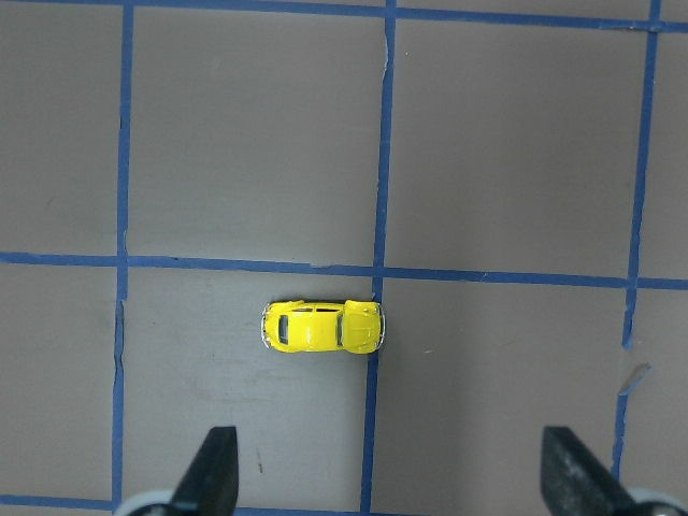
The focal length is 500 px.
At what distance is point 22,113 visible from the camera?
1.509 feet

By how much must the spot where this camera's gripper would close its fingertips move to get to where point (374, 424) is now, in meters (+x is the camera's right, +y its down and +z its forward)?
(0.013, 0.102, 0.318)

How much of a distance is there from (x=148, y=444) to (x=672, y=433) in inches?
19.94

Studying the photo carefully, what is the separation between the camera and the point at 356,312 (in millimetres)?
445

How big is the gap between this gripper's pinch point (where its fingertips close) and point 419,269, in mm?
319

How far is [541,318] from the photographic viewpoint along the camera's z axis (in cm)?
47.3

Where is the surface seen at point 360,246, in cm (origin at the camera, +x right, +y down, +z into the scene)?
(1.1, -1.0, 46.9)

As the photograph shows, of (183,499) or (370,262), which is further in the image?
(370,262)

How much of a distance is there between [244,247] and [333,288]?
3.64 inches

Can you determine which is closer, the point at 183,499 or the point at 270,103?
the point at 183,499

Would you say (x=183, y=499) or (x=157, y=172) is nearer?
(x=183, y=499)

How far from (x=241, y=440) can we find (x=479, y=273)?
27.9 cm

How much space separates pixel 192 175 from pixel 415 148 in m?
0.209

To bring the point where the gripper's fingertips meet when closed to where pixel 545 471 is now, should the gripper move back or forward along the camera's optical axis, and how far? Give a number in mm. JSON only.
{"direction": "back", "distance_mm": 18}

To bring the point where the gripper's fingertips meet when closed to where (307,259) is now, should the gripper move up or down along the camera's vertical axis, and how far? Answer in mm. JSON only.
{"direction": "up", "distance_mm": 56}

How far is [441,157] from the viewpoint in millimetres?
465

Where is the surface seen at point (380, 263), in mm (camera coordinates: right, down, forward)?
(30, 6, 470)

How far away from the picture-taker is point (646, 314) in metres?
0.474

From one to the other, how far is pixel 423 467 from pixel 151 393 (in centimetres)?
27.1

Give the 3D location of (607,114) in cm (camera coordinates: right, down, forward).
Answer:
(24.2, -13.3, 46.3)

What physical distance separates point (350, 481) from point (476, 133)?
1.156ft

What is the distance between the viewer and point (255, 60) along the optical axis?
459mm

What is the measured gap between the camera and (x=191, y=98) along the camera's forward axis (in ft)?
1.511

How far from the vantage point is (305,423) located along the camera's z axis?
0.478 meters

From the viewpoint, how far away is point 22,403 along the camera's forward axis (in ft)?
1.555
